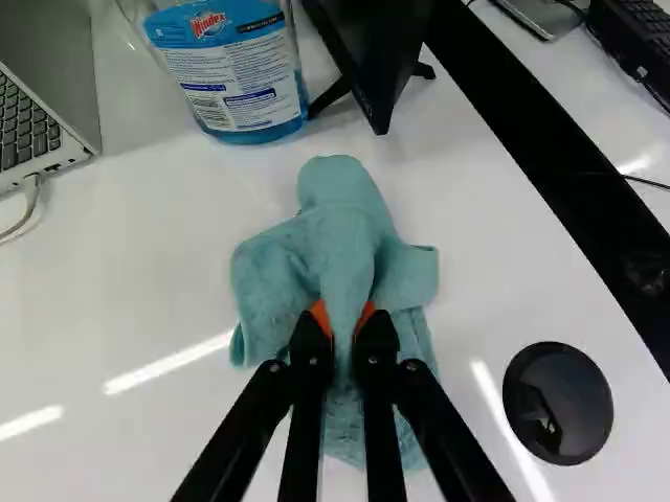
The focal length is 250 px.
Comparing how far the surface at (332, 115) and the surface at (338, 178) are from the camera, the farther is the surface at (332, 115).
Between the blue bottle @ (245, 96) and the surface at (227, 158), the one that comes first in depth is the blue bottle @ (245, 96).
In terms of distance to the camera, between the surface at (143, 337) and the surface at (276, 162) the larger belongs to the surface at (276, 162).
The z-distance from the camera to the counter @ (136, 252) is 9.0 inches.
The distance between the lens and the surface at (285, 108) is 9.0 inches.
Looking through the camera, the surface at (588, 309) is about 8.3 inches away.
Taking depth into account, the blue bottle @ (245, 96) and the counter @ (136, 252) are 6.7 inches apart.
